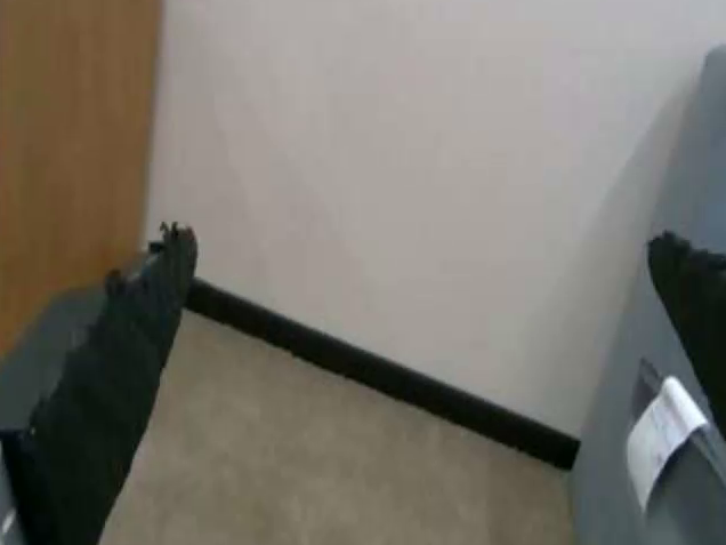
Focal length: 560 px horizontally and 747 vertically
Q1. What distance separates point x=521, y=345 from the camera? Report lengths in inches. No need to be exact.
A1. 37in

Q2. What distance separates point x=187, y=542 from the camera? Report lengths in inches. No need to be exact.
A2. 27in

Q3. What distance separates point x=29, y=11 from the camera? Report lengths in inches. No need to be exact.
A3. 26in

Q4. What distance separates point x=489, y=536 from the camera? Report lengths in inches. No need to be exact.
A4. 32in

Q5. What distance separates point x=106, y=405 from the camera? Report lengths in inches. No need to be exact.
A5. 4in

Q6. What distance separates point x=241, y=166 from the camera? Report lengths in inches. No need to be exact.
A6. 38in

